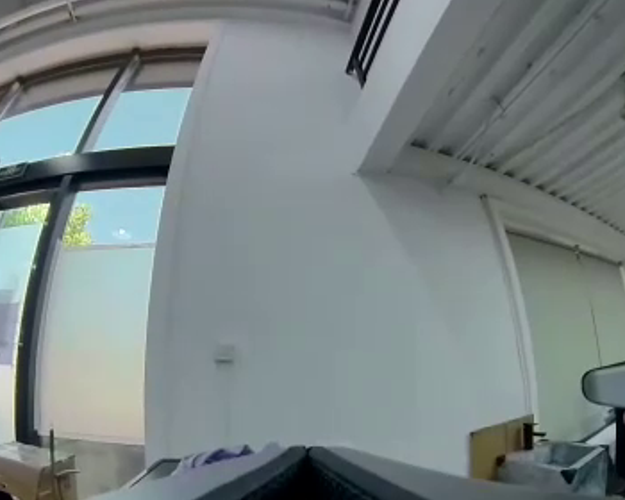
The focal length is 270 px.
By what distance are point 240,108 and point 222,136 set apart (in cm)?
32.6

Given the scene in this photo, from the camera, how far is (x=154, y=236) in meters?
1.643

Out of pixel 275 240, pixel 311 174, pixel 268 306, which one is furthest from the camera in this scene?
pixel 311 174

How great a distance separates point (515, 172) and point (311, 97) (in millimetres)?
1799

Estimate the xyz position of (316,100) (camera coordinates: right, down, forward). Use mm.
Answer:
(39, -1167, 2071)

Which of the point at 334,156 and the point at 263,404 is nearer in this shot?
the point at 263,404

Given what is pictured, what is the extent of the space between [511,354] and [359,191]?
4.829 ft

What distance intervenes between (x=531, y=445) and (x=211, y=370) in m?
1.940

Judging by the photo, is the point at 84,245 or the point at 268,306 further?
the point at 84,245

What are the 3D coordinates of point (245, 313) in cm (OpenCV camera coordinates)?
(-32.1, 29.5, 123.6)

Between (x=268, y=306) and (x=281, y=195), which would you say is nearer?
(x=268, y=306)

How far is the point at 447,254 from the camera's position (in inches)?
66.13

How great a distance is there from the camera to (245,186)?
1561 millimetres

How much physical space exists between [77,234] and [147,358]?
3.890ft

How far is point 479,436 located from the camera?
1.158m

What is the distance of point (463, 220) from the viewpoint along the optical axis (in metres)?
1.862

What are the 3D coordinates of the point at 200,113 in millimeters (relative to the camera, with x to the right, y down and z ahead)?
(-750, -977, 1781)

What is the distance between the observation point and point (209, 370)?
1.083 m

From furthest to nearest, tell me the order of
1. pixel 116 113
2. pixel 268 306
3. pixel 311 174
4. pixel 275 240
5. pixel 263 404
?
1. pixel 116 113
2. pixel 311 174
3. pixel 275 240
4. pixel 268 306
5. pixel 263 404

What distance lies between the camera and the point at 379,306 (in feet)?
4.603

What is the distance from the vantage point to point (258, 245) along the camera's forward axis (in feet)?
4.624

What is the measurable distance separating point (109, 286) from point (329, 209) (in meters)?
1.429

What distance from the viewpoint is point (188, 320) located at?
116.3 centimetres
